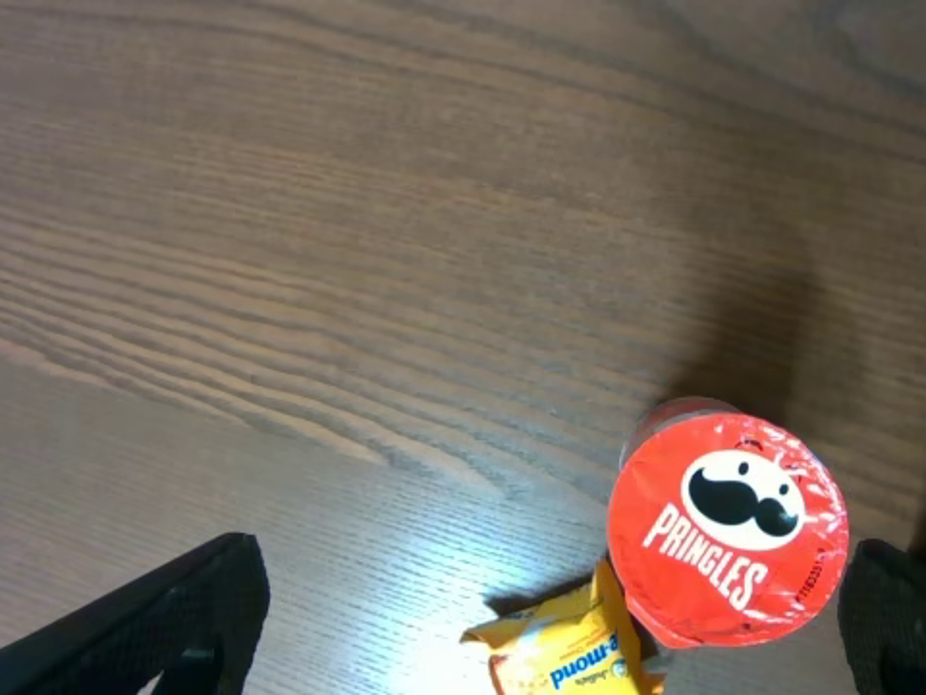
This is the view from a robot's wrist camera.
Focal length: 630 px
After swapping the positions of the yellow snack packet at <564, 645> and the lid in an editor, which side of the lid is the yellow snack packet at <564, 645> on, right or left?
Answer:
Right.
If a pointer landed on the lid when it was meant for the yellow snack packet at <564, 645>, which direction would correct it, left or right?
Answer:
Left.
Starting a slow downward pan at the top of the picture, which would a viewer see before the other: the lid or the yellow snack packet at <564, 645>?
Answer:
The lid.
